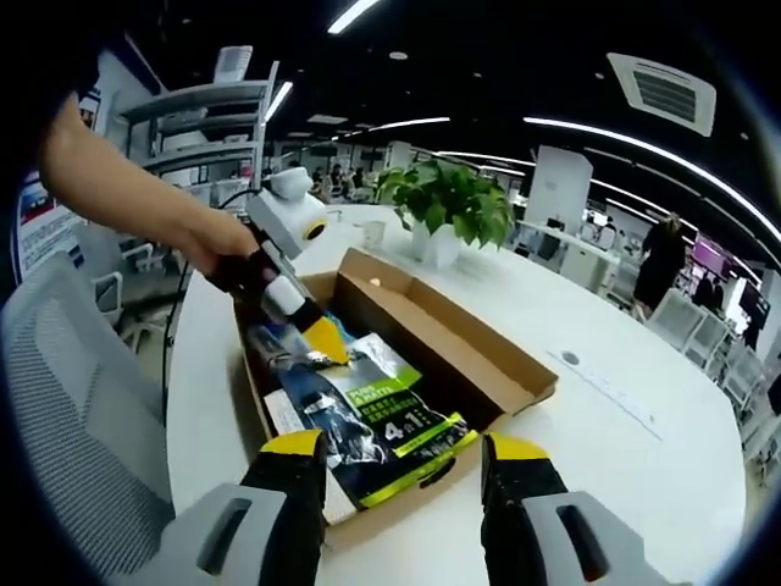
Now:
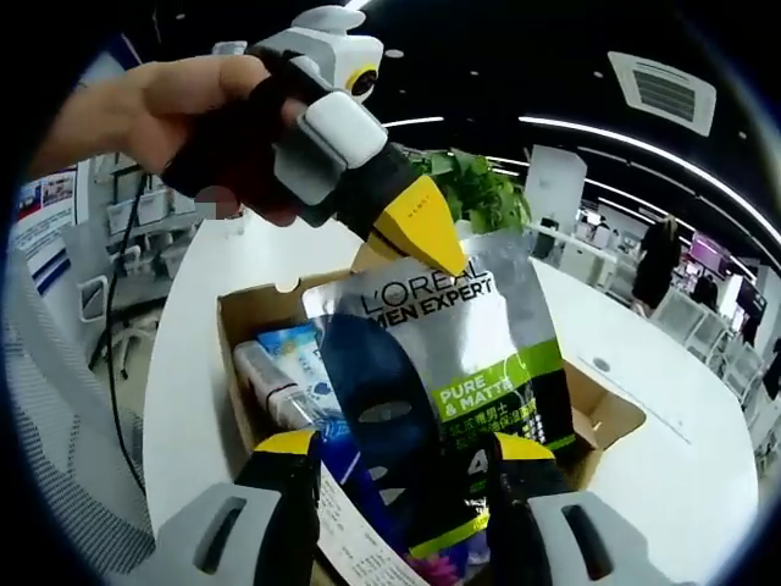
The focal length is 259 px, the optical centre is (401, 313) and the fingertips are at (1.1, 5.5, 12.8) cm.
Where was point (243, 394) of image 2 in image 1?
[250, 362]
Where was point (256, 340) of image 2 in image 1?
[263, 323]
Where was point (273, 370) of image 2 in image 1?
[274, 344]
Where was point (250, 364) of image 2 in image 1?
[257, 340]
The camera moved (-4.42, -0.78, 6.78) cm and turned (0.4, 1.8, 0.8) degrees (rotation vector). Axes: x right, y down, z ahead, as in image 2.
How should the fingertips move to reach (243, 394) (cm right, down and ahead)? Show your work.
Match in image 1: (250, 362)
Lens distortion: too large to triangulate
Estimated depth ≈ 17.7 cm
Right of the camera ≈ -13.1 cm
Down from the camera ≈ 6.7 cm
Offset = (right, down, depth) − fingertips = (-13.1, 6.7, 17.7) − (1.1, 5.5, 12.8) = (-14.2, 1.2, 4.9) cm
Is that point where the fingertips would close? no
